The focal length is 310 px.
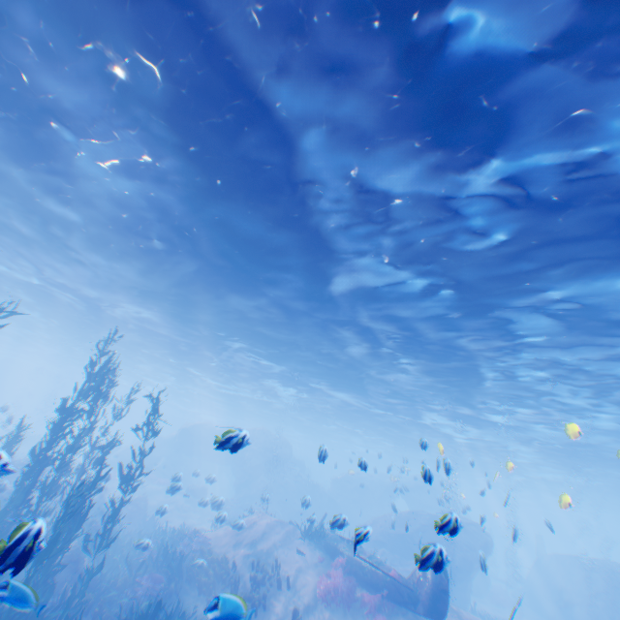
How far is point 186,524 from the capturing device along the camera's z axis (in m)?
22.3

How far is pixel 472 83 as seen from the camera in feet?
19.2

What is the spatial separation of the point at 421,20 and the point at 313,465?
205 feet

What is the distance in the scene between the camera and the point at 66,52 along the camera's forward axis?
23.5 ft

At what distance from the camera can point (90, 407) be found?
11297 mm

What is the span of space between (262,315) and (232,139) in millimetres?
10044

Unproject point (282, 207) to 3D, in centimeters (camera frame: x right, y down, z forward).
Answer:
(-87, -321, 973)

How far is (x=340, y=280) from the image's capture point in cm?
1236

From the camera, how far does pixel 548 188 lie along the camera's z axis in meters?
7.21

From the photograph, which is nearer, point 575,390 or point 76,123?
point 76,123

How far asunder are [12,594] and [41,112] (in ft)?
36.4

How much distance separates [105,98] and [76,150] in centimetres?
278

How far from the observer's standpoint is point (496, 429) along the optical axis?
2514 centimetres

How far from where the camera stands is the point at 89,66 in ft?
23.9

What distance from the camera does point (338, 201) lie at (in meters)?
9.00

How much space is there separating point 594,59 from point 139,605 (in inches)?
680

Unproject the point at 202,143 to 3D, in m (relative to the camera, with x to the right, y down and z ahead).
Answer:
(-2.90, -4.50, 8.39)

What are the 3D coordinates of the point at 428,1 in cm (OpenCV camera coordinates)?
(193, -502, 505)

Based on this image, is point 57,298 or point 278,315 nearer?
point 278,315

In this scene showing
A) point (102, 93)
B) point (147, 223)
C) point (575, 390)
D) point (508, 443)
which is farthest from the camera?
point (508, 443)

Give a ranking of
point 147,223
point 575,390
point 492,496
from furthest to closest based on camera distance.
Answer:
point 492,496, point 575,390, point 147,223

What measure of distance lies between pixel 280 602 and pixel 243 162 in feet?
53.1

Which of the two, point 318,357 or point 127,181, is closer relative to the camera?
point 127,181
